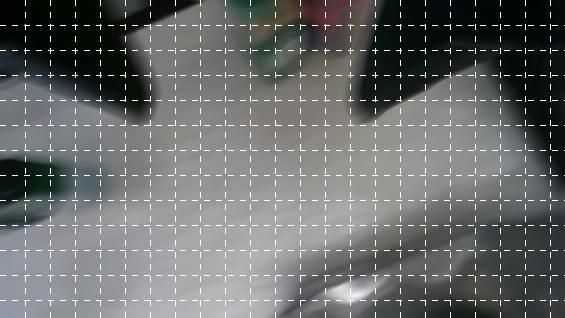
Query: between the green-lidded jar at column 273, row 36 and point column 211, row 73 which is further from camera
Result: Point column 211, row 73
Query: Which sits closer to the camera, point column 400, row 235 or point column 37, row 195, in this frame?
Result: Point column 37, row 195
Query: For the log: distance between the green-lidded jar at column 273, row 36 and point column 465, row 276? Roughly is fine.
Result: About 236 mm
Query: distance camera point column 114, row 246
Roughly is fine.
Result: About 269 mm
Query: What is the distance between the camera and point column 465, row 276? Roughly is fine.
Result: About 226 mm
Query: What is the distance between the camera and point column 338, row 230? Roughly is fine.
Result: About 246 mm
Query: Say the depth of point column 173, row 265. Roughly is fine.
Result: About 258 mm
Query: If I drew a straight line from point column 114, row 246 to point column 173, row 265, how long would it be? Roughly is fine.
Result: About 63 mm
